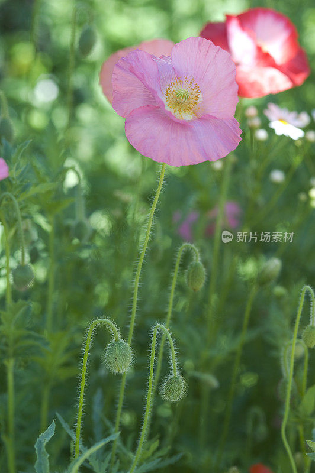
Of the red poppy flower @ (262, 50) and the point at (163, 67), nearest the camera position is the point at (163, 67).
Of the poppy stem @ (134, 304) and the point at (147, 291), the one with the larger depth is the point at (147, 291).
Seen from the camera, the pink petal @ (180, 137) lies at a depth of 43.1 cm.
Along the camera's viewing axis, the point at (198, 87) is 45.4 cm out.
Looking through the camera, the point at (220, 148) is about 43.5 cm away.
